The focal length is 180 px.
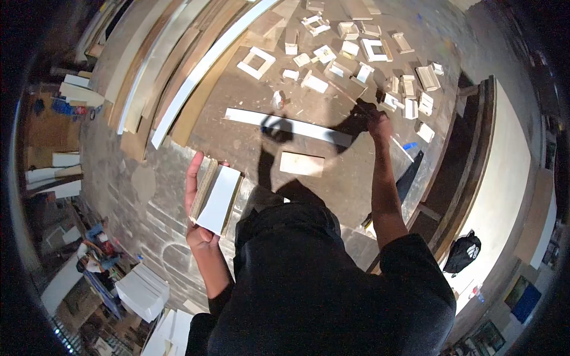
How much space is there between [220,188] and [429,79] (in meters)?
0.862

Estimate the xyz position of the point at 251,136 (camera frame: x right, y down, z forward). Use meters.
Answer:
(-0.133, -0.149, 0.644)

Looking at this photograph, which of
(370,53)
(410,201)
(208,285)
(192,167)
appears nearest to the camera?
(192,167)

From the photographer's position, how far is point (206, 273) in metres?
0.300

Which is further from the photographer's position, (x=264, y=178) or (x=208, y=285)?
(x=264, y=178)

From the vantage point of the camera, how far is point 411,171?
24.39 inches

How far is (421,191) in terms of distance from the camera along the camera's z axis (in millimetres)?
629

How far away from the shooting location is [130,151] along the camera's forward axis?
62.2 centimetres

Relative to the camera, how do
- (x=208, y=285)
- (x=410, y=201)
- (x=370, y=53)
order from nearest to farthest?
(x=208, y=285) → (x=370, y=53) → (x=410, y=201)

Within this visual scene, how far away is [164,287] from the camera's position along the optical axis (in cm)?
118.9

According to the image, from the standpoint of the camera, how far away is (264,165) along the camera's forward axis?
662 millimetres

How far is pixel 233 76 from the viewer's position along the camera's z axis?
601mm

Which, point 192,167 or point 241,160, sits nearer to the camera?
point 192,167

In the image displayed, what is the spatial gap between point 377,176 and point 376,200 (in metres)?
0.074

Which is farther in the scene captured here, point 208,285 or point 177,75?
point 177,75

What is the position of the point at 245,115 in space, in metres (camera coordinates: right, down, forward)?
(-0.156, -0.222, 0.628)

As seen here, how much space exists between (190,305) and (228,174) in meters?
2.344

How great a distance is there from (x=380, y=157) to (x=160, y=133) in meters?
0.820

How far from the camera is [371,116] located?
1.979 ft

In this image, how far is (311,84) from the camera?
0.590 meters

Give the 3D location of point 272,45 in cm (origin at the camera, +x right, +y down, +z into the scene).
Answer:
(-6.5, -51.5, 58.3)

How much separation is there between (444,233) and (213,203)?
1217 millimetres

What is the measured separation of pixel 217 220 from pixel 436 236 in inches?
49.14
